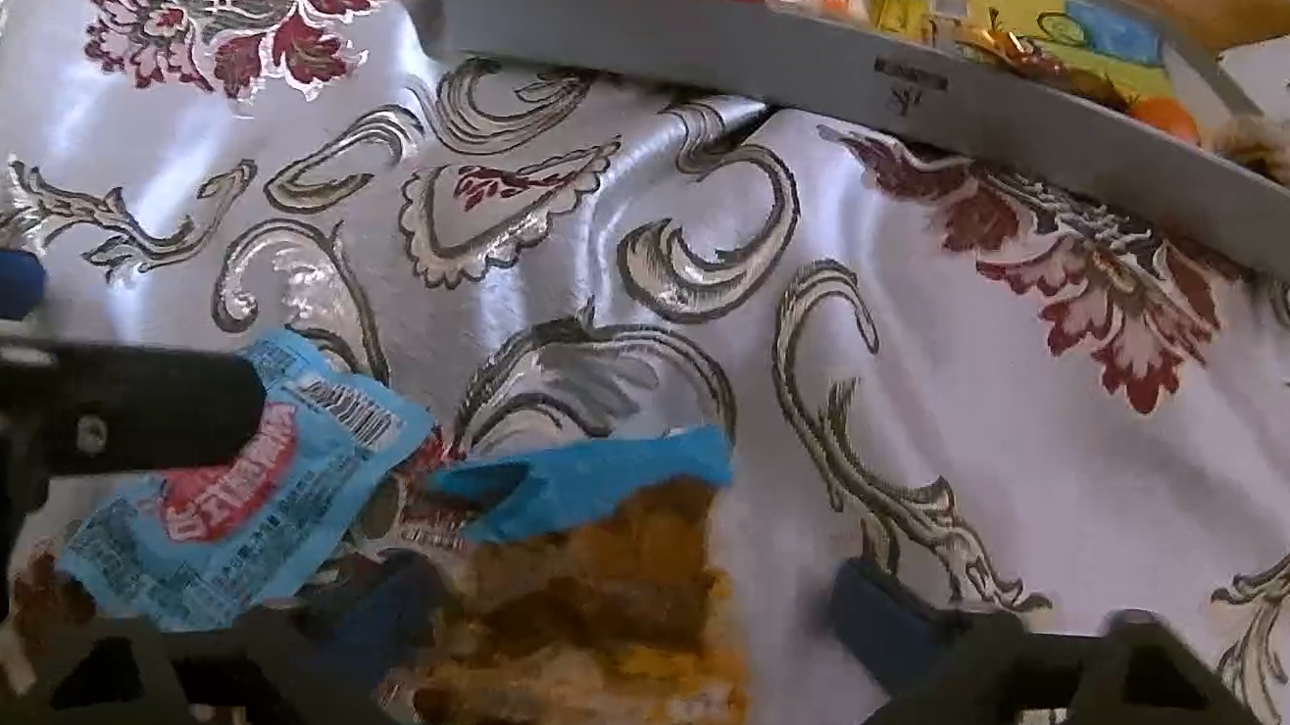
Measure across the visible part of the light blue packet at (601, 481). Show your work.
Actual size: about 5.7 cm
Endpoints: (476, 503), (729, 459)
Size in pixels = sqrt((729 - 476)^2 + (503 - 459)^2) = 257 px
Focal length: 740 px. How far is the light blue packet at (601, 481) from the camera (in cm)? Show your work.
Distance = focal length * actual size / size in pixels = 740 * 5.7 / 257 = 16.4 cm
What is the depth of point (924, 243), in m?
0.188
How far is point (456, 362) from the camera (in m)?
0.171
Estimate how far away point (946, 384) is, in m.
0.167
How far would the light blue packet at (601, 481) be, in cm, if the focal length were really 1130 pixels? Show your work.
Distance = focal length * actual size / size in pixels = 1130 * 5.7 / 257 = 25.1 cm
